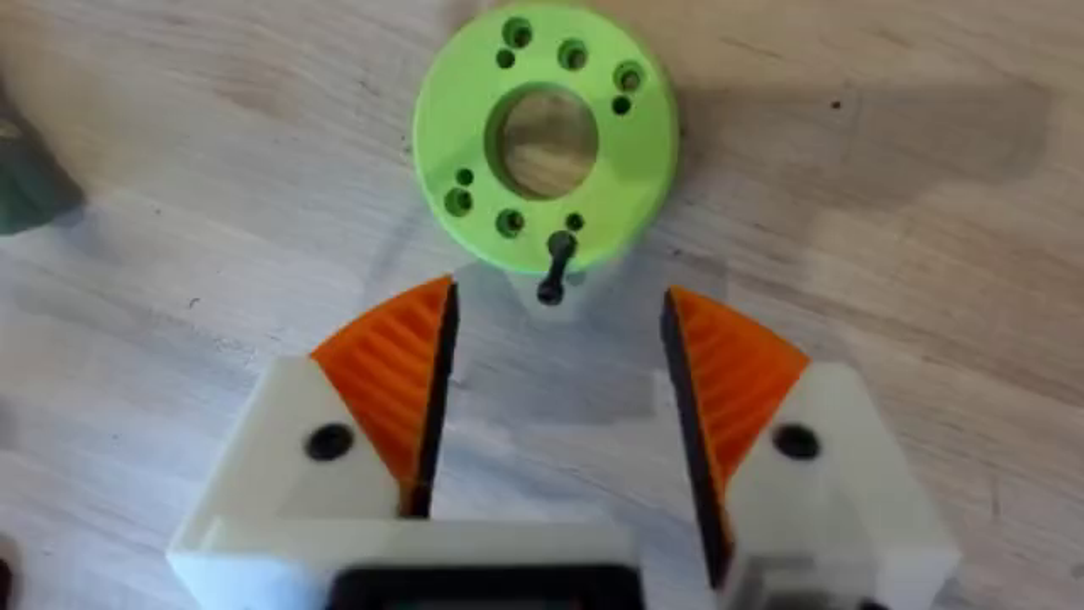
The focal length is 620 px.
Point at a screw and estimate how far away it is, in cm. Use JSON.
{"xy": [554, 268], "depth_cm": 20.2}
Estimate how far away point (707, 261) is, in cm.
22.2
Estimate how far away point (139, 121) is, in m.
0.241
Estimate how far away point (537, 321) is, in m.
0.235
